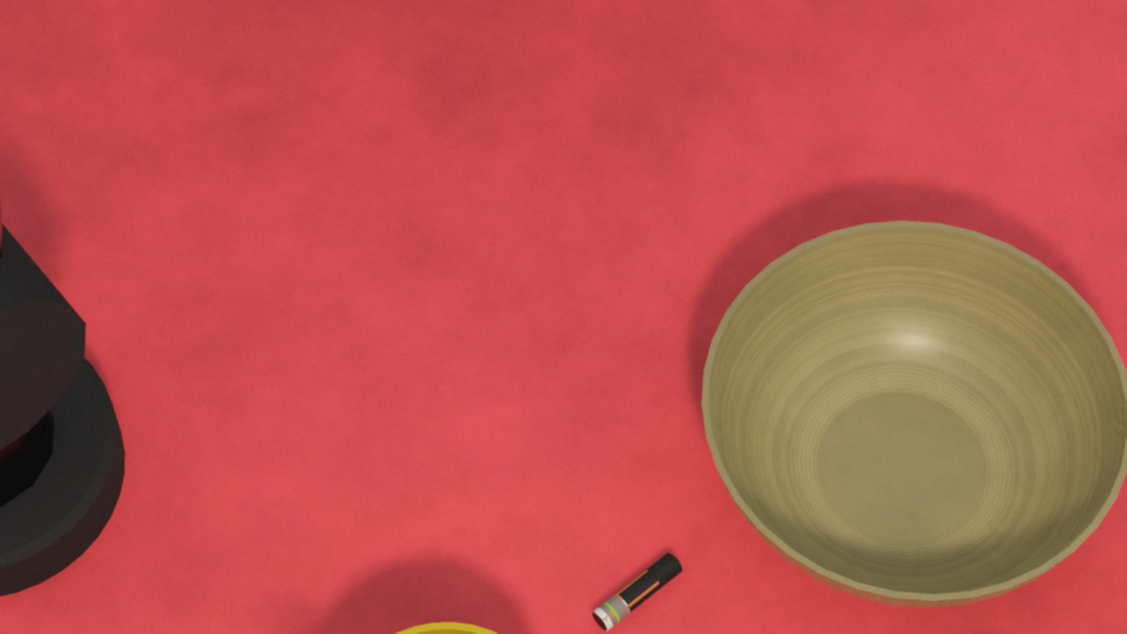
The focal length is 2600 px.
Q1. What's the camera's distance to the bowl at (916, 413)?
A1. I'd say 46.4 inches.

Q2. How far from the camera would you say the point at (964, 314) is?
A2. It's roughly 46.5 inches from the lens.

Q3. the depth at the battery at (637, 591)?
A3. Roughly 44.4 inches from the viewpoint.

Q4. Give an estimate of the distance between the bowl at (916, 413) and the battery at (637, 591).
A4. About 6.2 inches, straight-line.

